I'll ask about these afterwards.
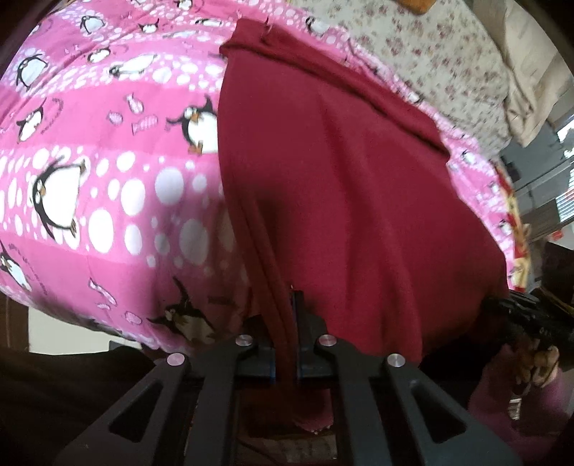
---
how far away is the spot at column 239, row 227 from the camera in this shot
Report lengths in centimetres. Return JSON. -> {"result_cm": 10.7}
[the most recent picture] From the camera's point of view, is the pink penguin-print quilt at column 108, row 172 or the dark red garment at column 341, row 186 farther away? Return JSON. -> {"result": "dark red garment"}
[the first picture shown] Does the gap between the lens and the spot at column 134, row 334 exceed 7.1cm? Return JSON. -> {"result": true}
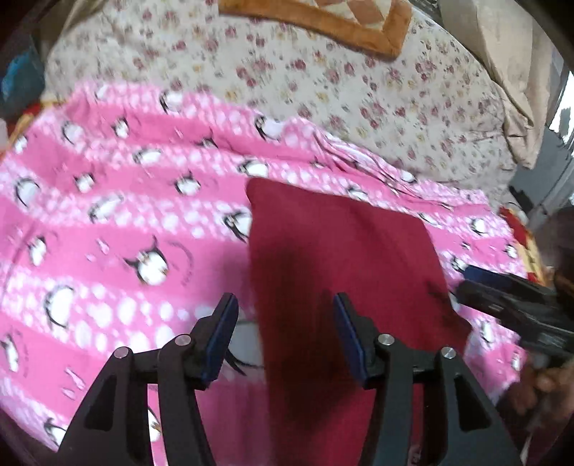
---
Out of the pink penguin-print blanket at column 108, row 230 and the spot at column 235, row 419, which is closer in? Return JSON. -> {"result": "spot at column 235, row 419"}
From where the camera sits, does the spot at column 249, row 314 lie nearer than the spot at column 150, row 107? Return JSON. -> {"result": true}
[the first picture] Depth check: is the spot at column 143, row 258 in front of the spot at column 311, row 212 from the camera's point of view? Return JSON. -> {"result": true}
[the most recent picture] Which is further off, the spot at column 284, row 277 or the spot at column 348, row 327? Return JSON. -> {"result": "spot at column 284, row 277"}
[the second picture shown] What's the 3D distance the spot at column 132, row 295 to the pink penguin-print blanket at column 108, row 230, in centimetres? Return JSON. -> {"result_cm": 9.2}
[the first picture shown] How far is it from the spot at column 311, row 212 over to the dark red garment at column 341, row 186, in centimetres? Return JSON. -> {"result_cm": 3.6}
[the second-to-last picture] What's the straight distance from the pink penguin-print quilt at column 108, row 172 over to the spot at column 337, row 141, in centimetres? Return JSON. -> {"result_cm": 17.1}
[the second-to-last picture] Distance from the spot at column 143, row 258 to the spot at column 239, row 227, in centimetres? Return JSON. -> {"result_cm": 6.1}
